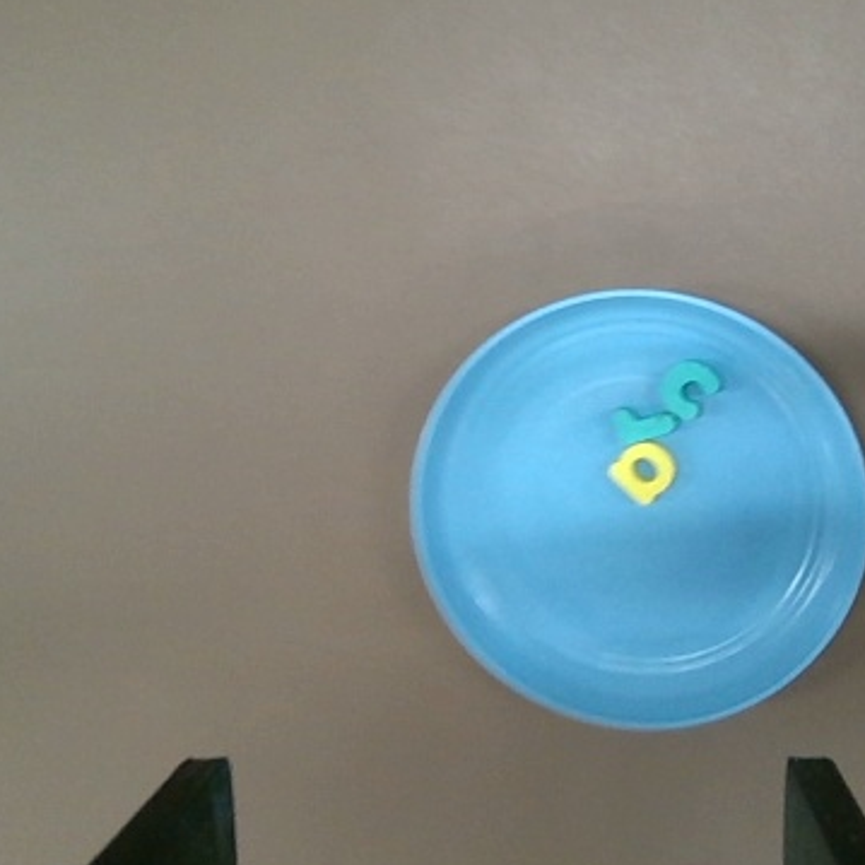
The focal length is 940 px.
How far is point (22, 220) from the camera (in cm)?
43.8
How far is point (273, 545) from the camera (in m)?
0.453
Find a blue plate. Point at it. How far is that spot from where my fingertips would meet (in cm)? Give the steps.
Where the fingertips would meet: at (512, 778), depth ≈ 16.4 cm
Blue plate: at (630, 613), depth ≈ 42.5 cm
Forward = object depth - fingertip depth = 42.5 - 16.4 = 26.1 cm
Right of the fingertips ≈ 3.7 cm
Down from the fingertips ≈ 2.3 cm
Total distance = √(forward² + right² + down²) = √(26.1² + 3.7² + 2.3²) = 26.5 cm
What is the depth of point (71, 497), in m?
0.464
